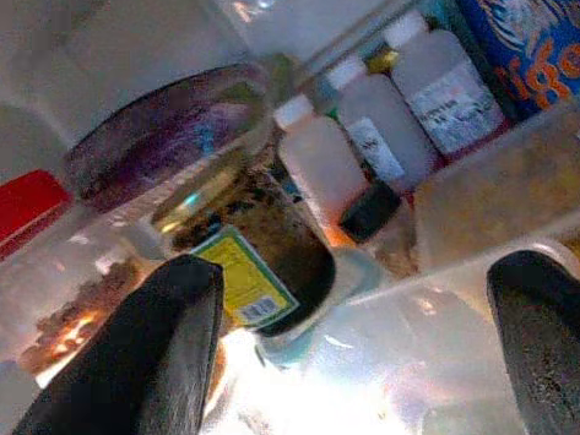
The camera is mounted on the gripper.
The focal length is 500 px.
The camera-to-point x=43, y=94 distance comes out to 41 cm.
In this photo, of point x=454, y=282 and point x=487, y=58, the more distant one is point x=487, y=58.
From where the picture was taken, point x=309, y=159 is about 31 cm away.
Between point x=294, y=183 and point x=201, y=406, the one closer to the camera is point x=201, y=406.
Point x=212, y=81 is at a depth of 29 cm.
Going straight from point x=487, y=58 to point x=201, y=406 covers 27 cm.
